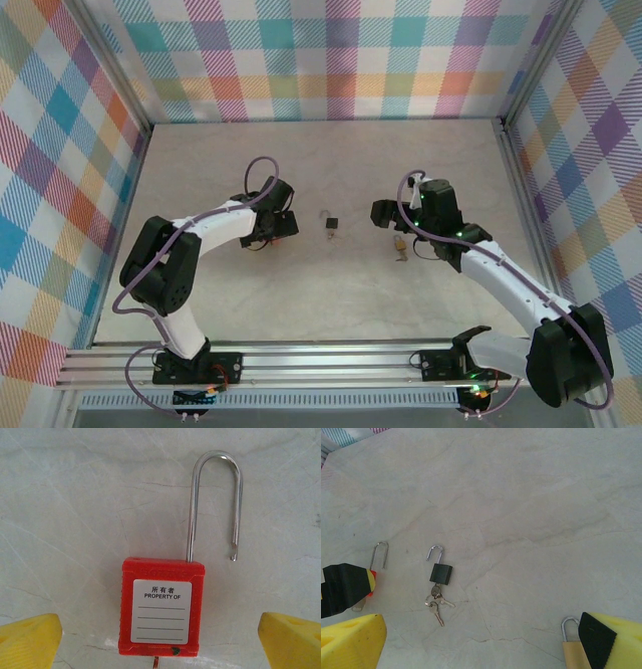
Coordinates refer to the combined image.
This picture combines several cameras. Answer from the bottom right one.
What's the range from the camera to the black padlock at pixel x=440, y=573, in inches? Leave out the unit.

11.2

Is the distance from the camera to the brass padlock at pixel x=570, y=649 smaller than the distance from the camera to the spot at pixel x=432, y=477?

yes

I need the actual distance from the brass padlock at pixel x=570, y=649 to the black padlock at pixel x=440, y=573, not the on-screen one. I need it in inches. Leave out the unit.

7.2

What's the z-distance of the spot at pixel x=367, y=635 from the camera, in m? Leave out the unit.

0.080

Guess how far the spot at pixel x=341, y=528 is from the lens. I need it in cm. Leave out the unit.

46.9

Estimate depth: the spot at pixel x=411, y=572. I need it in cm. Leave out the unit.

32.5

